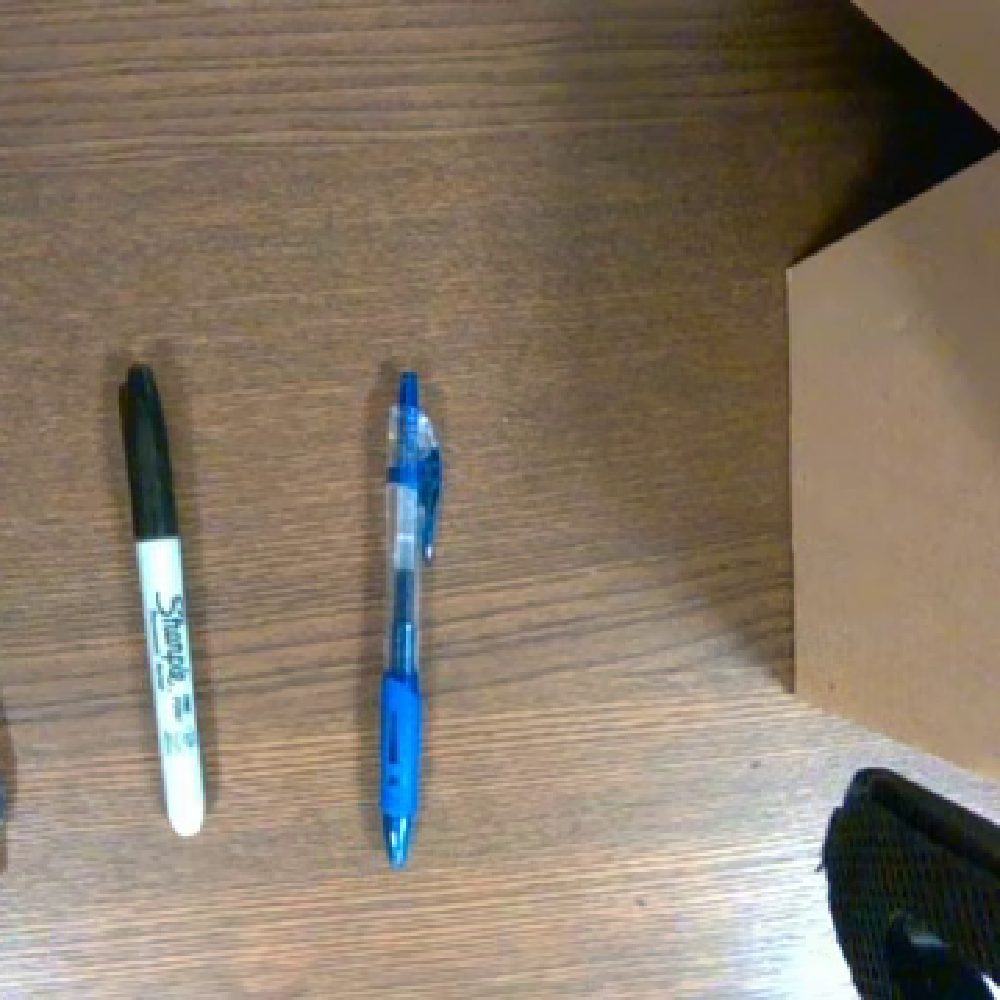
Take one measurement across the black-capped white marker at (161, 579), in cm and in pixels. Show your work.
Physical span ≈ 13.7 cm
Edge pixels: (137, 364), (190, 834)
Apparent span = √((190 - 137)² + (834 - 364)²) = 473 px
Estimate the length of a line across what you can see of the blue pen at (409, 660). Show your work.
Physical span ≈ 14.5 cm
Edge pixels: (404, 865), (418, 376)
Apparent span = √((418 - 404)² + (865 - 376)²) = 489 px
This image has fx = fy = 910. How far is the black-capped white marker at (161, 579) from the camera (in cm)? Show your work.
Distance from the camera = focal length · physical span / apparent span = 910 · 13.7 / 473 = 26.4 cm
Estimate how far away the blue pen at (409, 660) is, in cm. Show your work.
Distance from the camera = focal length · physical span / apparent span = 910 · 14.5 / 489 = 27.0 cm
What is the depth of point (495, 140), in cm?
27.6
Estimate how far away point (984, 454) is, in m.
0.189
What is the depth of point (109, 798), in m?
0.266
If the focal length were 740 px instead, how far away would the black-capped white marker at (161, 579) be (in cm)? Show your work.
Distance from the camera = focal length · physical span / apparent span = 740 · 13.7 / 473 = 21.4 cm
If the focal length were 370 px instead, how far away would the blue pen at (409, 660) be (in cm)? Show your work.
Distance from the camera = focal length · physical span / apparent span = 370 · 14.5 / 489 = 11.0 cm
